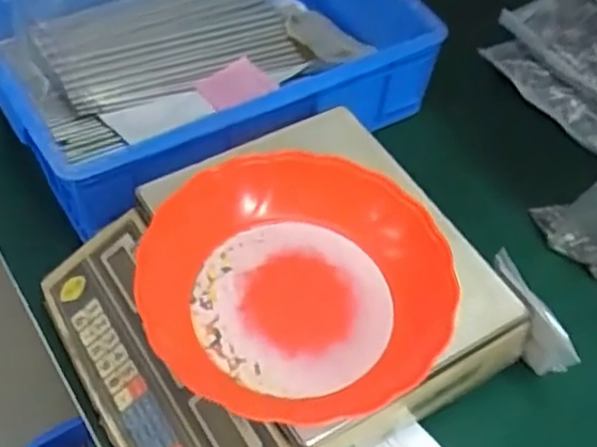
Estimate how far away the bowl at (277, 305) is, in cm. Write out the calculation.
Edges: (133, 289), (460, 289)
Real size: about 23.4 cm
Size in the image = 460 - 133 = 327 px
Focal length: about 700 px
Depth = focal length * real size / size in the image = 700 * 23.4 / 327 = 50.1 cm
